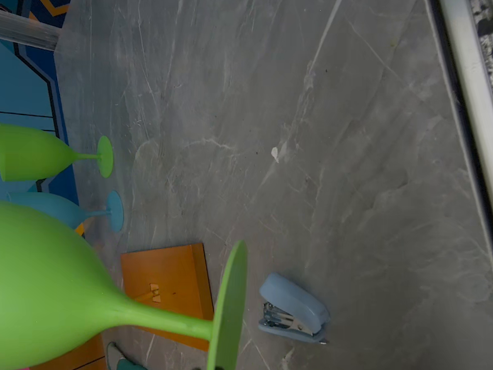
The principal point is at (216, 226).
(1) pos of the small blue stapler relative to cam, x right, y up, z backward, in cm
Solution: (7.3, -7.2, -22.8)
